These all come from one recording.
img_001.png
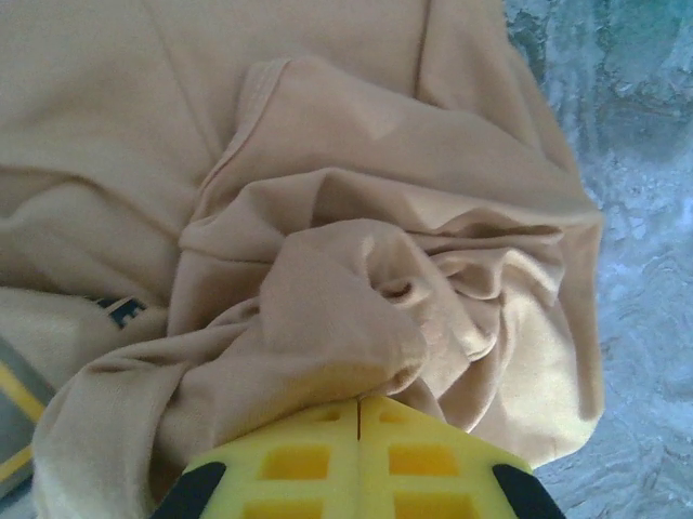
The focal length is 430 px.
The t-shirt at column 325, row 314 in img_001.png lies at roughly 0.085m from the camera.
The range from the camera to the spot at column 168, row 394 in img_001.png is 0.081m.
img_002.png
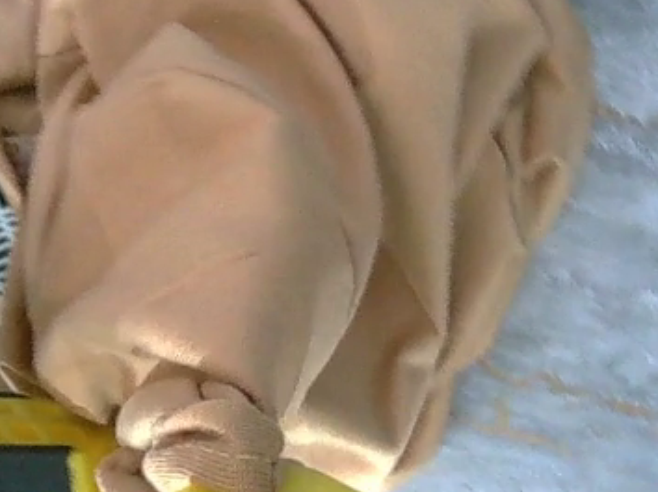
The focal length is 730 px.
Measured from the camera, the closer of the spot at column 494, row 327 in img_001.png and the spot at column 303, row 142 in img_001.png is the spot at column 303, row 142 in img_001.png.
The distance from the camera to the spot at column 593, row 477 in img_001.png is 0.249m.
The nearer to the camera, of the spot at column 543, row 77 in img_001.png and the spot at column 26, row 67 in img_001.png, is the spot at column 26, row 67 in img_001.png.
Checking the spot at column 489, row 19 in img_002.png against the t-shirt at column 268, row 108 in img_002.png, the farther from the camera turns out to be the spot at column 489, row 19 in img_002.png.
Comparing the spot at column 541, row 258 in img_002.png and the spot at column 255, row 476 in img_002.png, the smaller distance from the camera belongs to the spot at column 255, row 476 in img_002.png.
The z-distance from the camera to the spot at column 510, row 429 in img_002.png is 0.202m.
